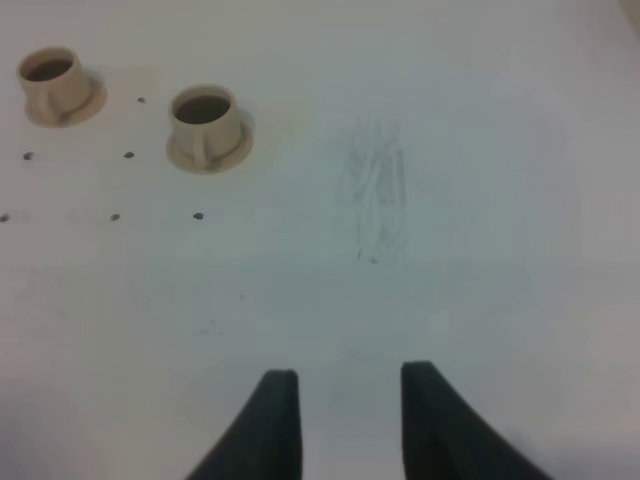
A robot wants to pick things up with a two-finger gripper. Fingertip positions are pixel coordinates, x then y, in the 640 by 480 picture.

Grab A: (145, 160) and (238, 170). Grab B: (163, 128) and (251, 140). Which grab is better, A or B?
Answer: B

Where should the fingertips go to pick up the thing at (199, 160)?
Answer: [[163, 143], [253, 123]]

